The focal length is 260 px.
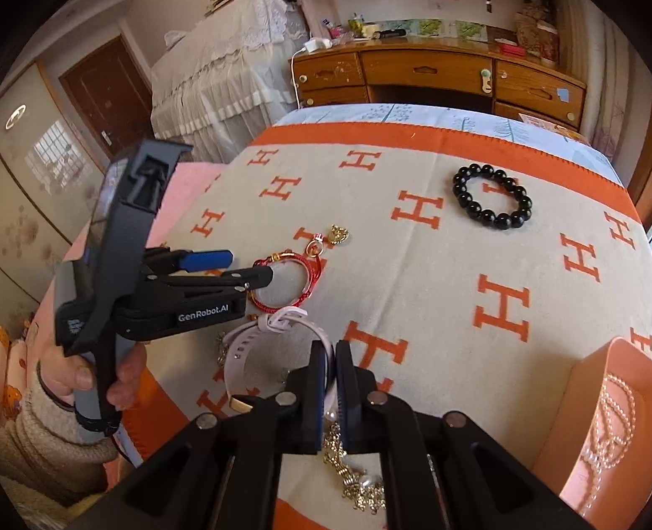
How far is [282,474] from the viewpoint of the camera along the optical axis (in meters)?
0.127

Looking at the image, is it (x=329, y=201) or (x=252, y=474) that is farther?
(x=329, y=201)

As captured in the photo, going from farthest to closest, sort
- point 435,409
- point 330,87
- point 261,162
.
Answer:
1. point 330,87
2. point 261,162
3. point 435,409

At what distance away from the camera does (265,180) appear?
1.103ft

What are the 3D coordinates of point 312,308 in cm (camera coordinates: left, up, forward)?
(1.0, -3.4, 19.8)

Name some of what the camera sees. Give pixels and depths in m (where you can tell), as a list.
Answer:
- gold pearl hair comb (358, 474): 0.118 m
- pink-strapped watch (261, 352): 0.187 m
- pearl necklace (613, 428)
- H-patterned blanket (412, 285): 0.186 m

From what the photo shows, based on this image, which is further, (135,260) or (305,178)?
(305,178)

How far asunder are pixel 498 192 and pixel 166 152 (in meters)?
0.283

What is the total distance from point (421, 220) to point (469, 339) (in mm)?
116

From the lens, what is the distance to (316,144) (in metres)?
0.360

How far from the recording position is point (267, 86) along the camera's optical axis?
3.184 feet

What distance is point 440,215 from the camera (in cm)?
21.8

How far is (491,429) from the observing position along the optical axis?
0.109 m

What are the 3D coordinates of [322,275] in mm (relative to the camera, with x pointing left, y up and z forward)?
(3, -9, 214)

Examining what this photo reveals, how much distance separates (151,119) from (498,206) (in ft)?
8.137

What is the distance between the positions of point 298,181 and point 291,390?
0.886 feet

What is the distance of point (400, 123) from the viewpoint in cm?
33.9

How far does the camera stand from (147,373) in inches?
8.06
